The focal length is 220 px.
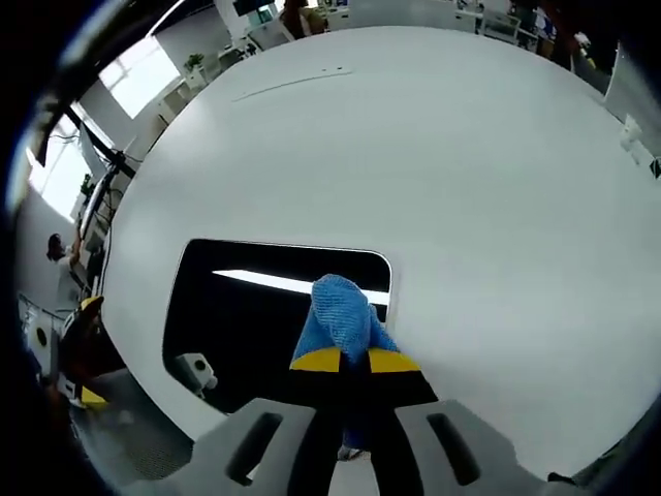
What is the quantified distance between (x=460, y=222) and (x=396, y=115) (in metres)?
0.162

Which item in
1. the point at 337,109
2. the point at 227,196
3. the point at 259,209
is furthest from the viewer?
the point at 337,109

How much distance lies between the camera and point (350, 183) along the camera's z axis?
0.192 metres

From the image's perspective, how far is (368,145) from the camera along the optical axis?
20.9 centimetres

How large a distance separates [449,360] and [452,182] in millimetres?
146

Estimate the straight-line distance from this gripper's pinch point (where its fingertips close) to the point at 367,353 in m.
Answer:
0.028

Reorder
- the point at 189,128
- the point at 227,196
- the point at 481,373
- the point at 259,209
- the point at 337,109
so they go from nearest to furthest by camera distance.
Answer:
the point at 481,373
the point at 259,209
the point at 227,196
the point at 337,109
the point at 189,128

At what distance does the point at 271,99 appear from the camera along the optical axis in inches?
12.77

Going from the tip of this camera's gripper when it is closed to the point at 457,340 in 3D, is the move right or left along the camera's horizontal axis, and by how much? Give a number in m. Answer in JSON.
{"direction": "right", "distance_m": 0.066}

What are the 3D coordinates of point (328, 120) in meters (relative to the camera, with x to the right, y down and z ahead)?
(-0.017, -0.169, 0.245)

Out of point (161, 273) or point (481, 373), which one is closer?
point (481, 373)

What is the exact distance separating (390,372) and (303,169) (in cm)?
20.0

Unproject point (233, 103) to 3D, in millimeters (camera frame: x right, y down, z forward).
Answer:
(-252, -342, 375)

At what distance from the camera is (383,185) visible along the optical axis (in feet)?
0.602

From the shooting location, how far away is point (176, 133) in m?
0.427

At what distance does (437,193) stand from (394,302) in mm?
99

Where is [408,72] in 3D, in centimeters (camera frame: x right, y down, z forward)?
(11.8, -31.6, 27.6)

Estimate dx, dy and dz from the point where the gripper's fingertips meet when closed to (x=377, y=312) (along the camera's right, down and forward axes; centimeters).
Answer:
(1.2, -1.6, 0.7)

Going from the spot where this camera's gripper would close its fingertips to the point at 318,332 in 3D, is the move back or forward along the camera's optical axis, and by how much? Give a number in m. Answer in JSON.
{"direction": "back", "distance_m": 0.020}

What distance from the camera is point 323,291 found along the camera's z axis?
113 millimetres

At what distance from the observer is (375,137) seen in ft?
0.694

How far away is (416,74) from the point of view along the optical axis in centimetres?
26.9

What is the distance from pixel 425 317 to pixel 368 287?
0.146ft

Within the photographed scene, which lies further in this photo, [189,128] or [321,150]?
[189,128]

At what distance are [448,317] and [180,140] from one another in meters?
0.640

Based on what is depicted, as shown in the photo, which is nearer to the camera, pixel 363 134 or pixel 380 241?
pixel 380 241

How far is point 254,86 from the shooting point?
39.6 cm
